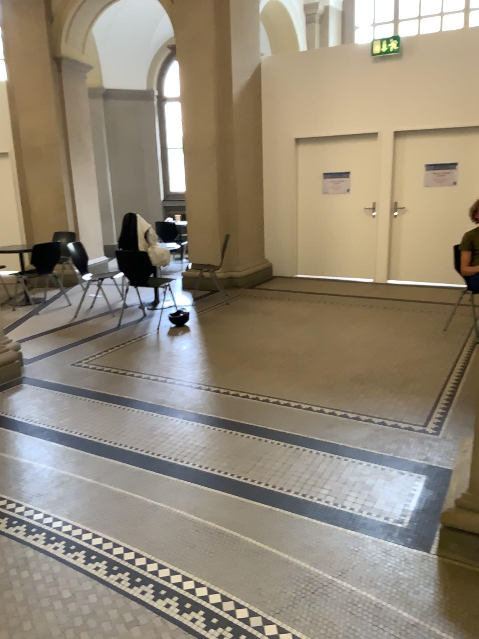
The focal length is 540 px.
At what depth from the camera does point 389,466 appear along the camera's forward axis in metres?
2.81

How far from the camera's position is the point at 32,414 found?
3.61 m

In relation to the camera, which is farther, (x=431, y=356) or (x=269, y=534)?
(x=431, y=356)

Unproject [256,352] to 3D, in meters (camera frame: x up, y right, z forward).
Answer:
(-0.30, 0.15, 4.73)

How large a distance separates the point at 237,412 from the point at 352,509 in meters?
1.25

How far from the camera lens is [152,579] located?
2.08m

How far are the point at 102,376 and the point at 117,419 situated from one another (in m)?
0.83

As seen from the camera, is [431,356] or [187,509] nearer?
[187,509]

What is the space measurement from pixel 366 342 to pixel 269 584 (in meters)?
3.10

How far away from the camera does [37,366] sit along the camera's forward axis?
448cm

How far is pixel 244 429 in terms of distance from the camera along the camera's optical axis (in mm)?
3307

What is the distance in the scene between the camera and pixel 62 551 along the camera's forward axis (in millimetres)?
2250

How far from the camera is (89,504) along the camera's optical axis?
8.43ft

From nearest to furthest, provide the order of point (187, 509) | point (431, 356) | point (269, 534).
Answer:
point (269, 534) < point (187, 509) < point (431, 356)

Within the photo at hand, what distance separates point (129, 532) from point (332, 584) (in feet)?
2.95

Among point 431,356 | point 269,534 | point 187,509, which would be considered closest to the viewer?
point 269,534

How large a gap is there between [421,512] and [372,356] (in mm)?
2133

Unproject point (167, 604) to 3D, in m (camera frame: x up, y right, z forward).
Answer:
(-1.04, -0.27, 1.96)

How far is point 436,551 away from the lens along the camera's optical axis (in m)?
2.14

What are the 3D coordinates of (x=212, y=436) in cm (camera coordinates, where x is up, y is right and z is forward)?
(-71, -17, 322)

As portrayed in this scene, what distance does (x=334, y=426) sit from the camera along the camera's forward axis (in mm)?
3299

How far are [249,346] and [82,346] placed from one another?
155cm
